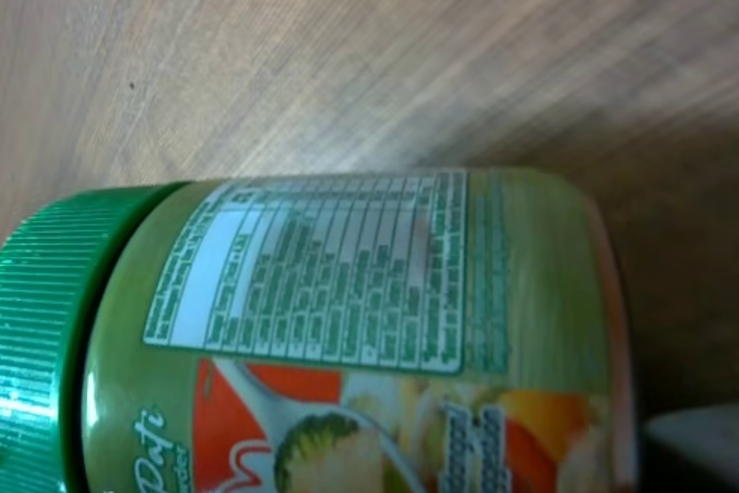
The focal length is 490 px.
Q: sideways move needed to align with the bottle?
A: right: 0.2 centimetres
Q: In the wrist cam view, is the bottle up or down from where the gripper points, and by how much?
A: up: 3.5 centimetres
